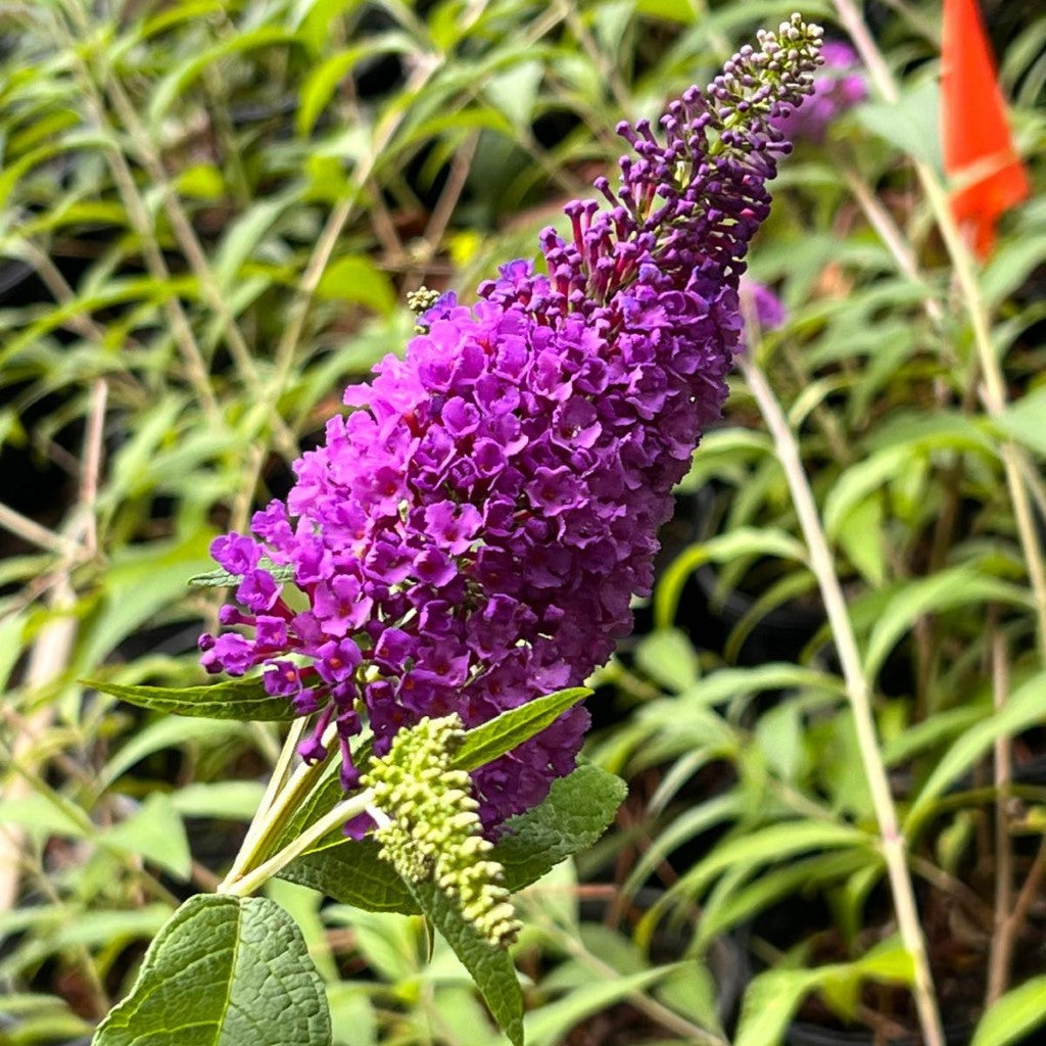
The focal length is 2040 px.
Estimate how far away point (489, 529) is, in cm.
34.9
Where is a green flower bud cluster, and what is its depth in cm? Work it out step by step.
Pixel: (438, 824)
Opposite edges: (396, 734), (494, 944)
Span in pixels = √((494 - 396)² + (944 - 734)²) = 232 px
True span ≈ 3.6 cm
Distance = focal length × true span / span in pixels = 2040 × 3.6 / 232 = 31.7 cm
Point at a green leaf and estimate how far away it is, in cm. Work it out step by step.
Pixel: (206, 699)
Opposite edges: (85, 684), (292, 707)
Span in pixels = √((292 - 85)² + (707 - 684)²) = 208 px
True span ≈ 3.6 cm
Distance = focal length × true span / span in pixels = 2040 × 3.6 / 208 = 35.3 cm
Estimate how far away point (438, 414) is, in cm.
35.6
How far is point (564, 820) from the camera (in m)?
0.387
